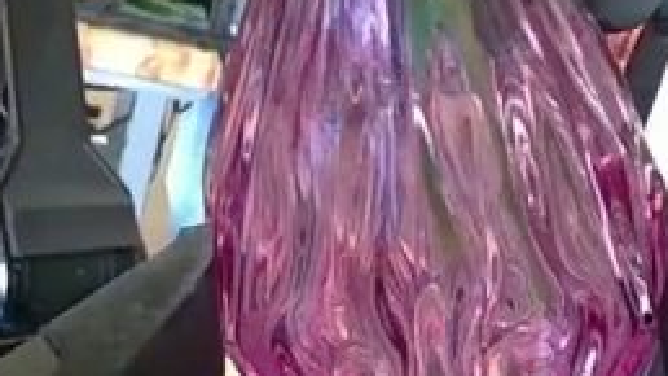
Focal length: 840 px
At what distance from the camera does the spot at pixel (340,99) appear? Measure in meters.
That's 0.095 m.
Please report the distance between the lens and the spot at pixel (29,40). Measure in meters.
That's 0.413 m.
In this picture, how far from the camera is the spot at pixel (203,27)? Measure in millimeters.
The camera is 1568 mm from the spot at pixel (203,27).
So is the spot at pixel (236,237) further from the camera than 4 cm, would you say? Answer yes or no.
yes
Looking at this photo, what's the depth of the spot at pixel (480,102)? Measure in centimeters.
I'd say 9.3 cm.
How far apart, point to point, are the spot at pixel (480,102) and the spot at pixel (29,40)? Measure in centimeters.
Estimated: 36.5 cm.
